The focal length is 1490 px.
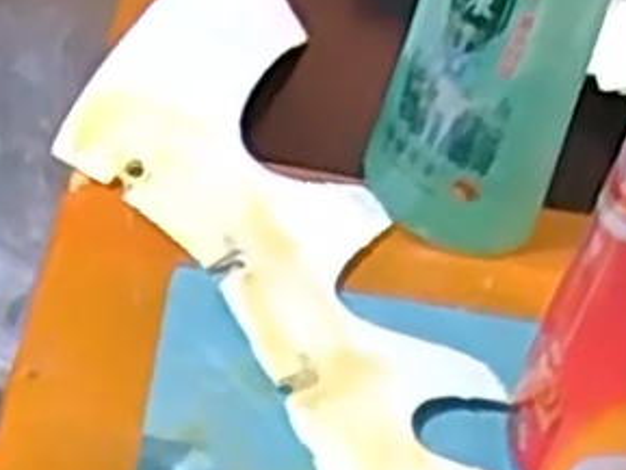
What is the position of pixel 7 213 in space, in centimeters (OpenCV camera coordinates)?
(-23.6, -1.7, 114.3)

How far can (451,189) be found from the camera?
0.384 meters

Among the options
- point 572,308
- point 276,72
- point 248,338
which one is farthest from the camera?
point 276,72

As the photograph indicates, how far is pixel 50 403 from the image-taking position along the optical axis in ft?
1.138

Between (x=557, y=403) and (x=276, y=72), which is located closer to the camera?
(x=557, y=403)

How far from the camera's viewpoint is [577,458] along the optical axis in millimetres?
328

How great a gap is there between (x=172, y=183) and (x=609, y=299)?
0.130m

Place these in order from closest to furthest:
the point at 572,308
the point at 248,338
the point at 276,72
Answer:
the point at 572,308 < the point at 248,338 < the point at 276,72

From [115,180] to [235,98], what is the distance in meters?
0.042

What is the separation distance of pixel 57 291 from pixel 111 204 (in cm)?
2.9

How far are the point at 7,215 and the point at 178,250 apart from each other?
0.788 metres

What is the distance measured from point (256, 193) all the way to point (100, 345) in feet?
0.191

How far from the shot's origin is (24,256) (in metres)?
1.151

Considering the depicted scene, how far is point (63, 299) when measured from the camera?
1.218 feet

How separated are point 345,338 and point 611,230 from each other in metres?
0.088

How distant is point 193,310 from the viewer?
36.9 centimetres

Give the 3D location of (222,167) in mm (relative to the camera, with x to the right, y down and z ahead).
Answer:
(-24, -18, 390)

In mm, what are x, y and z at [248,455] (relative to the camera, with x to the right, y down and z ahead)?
(-15, 51, 344)

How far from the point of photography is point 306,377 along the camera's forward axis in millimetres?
359

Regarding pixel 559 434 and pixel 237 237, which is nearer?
pixel 559 434

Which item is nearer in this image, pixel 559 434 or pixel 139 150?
pixel 559 434

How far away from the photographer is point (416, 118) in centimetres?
37.8

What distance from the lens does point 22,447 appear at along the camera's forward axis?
1.101ft
